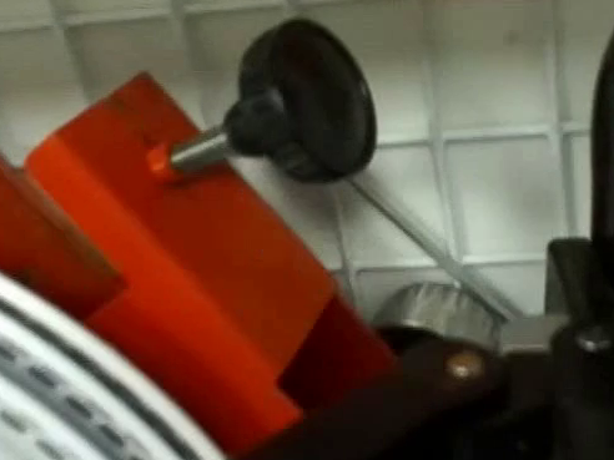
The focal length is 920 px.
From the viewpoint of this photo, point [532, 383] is 123 millimeters away.
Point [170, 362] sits 243 millimeters from the camera.
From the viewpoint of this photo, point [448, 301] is 288 millimeters away.
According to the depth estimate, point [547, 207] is 276 millimeters from the camera.
